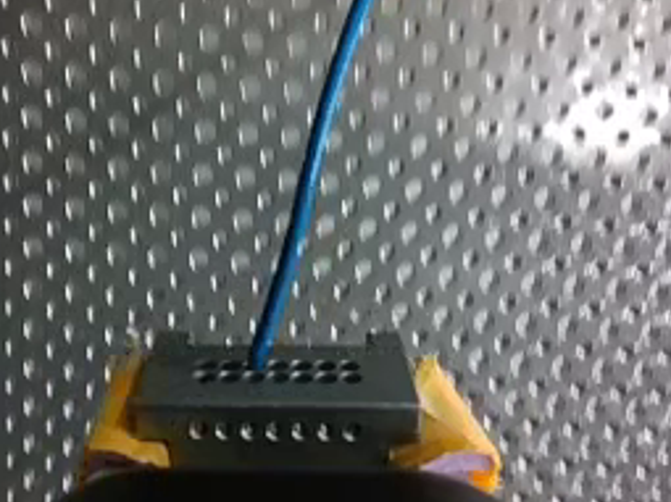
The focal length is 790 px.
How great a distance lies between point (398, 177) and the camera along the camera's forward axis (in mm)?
375

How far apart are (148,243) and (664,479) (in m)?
0.286

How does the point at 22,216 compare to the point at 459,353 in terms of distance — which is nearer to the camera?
the point at 22,216

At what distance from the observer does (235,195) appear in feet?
1.220

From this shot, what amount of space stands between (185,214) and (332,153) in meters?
0.075

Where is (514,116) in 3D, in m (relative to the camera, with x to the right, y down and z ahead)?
(0.081, -0.061, 0.373)

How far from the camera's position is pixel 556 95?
1.221 ft

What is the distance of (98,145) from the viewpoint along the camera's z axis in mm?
364

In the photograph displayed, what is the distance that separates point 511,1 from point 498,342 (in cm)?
16.0

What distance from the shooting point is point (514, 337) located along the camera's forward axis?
396 millimetres

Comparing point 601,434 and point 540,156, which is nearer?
point 540,156

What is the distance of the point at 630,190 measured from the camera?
0.384 meters

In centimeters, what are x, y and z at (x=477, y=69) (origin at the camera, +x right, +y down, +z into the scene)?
(6.3, -8.2, 36.7)

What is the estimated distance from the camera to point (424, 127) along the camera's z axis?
37.1 cm

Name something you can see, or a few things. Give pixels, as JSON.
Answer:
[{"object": "blue cable", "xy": [311, 172]}, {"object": "black connector", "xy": [277, 395]}]

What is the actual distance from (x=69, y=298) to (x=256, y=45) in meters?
0.150

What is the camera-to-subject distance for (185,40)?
1.166ft
